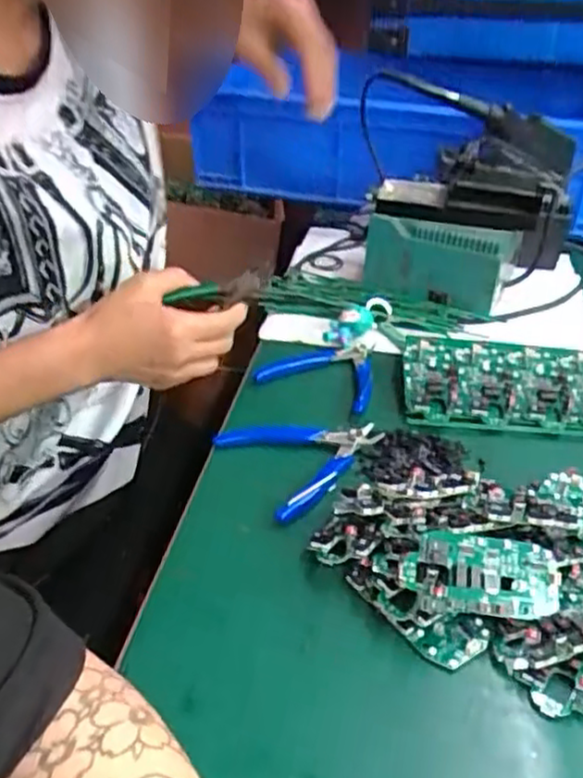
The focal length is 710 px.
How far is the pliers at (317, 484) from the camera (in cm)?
54.9
